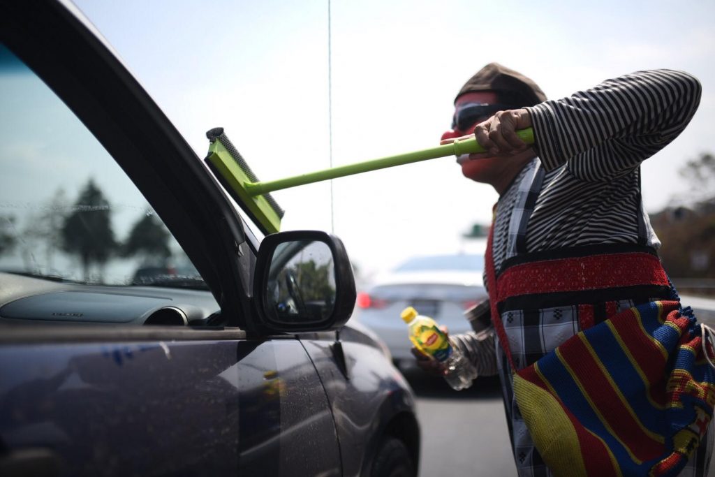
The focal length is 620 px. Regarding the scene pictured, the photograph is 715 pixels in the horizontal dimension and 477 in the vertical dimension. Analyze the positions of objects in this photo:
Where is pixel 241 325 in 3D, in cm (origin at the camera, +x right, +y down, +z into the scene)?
(-31, 23, 167)

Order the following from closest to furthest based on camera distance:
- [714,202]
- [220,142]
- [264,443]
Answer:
1. [264,443]
2. [220,142]
3. [714,202]

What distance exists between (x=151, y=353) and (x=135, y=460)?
21 centimetres

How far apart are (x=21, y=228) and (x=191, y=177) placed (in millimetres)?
418

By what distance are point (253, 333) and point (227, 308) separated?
0.40 feet

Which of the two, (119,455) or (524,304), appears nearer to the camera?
(119,455)

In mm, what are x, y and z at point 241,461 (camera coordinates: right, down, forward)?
(-254, 492, 1360)

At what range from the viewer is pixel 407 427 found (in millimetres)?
2641

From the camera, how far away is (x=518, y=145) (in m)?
1.57

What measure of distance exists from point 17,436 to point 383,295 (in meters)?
6.21

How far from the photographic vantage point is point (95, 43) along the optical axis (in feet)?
4.40

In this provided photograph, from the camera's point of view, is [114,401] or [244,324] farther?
[244,324]

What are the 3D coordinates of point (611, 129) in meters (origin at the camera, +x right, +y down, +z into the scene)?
(0.64, -0.28, 1.56)

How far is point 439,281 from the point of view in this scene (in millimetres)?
6824

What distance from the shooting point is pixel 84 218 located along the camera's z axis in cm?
162

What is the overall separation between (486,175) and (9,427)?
1731 mm

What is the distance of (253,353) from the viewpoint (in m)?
1.57

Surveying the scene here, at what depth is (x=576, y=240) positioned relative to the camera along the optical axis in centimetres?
181

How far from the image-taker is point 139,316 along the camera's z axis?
164cm

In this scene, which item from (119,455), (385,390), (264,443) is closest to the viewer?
(119,455)

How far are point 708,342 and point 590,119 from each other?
0.73 metres

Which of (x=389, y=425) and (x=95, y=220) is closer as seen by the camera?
(x=95, y=220)

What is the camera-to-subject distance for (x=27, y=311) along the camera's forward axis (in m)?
1.58
